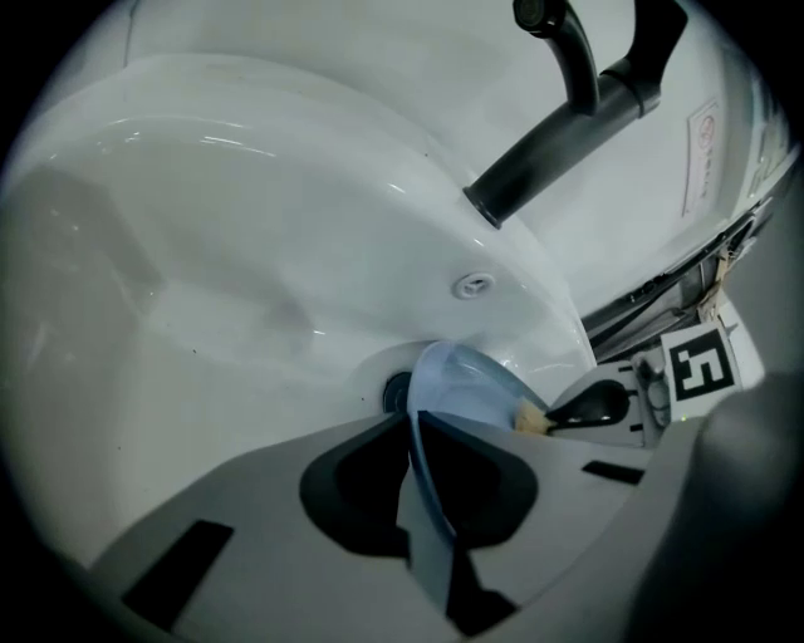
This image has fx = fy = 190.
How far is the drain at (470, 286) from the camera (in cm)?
14.0
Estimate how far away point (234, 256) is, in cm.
8.0
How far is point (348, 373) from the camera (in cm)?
13.7
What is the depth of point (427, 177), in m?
0.104
